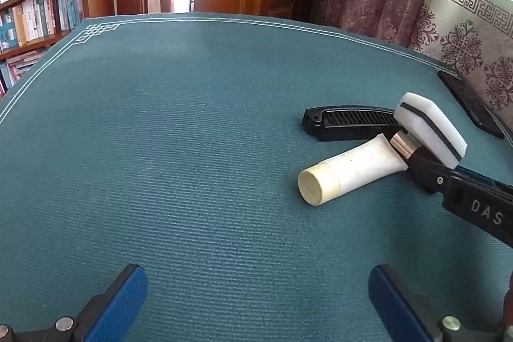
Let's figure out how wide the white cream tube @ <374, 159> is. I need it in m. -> 0.025 meters.
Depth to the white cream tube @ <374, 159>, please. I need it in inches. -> 7.1 inches.
